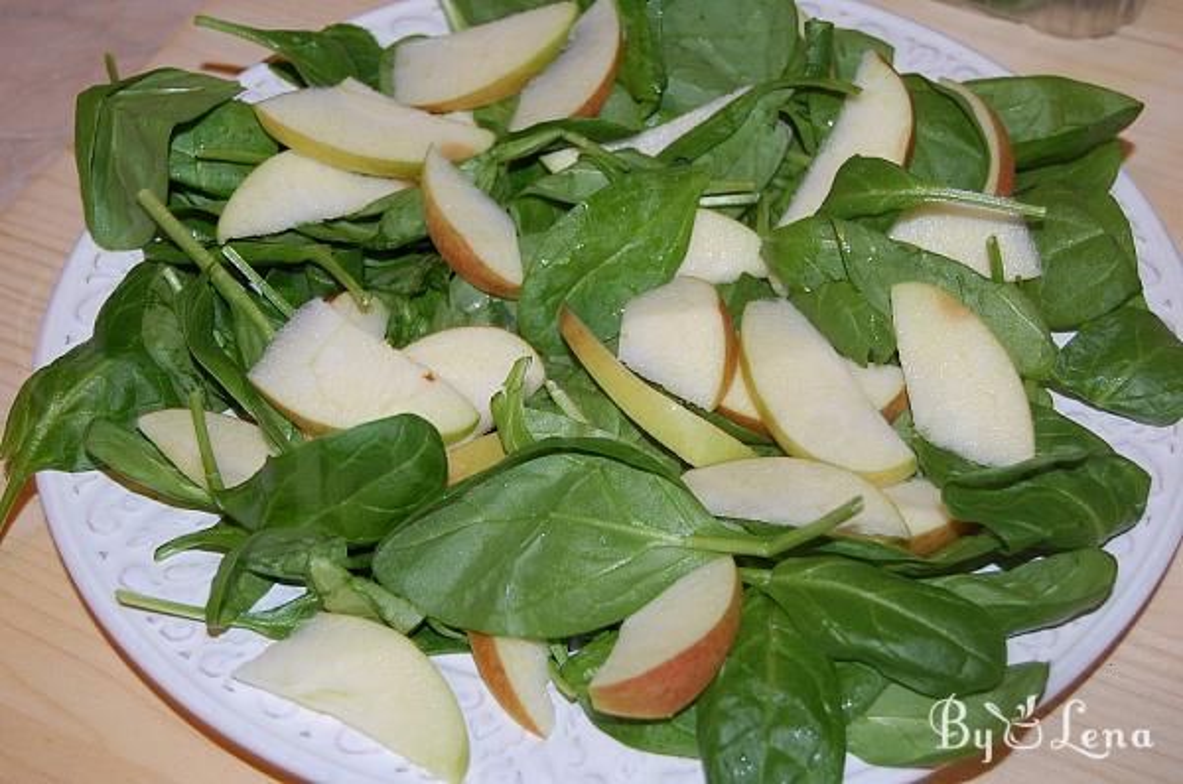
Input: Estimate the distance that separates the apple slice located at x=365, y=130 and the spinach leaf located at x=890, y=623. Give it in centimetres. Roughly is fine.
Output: 19
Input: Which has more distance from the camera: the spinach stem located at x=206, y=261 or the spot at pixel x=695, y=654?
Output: spinach stem located at x=206, y=261
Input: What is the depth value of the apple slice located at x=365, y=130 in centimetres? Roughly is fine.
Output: 57
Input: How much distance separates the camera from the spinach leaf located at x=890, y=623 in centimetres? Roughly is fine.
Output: 48
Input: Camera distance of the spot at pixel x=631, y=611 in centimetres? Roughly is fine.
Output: 49
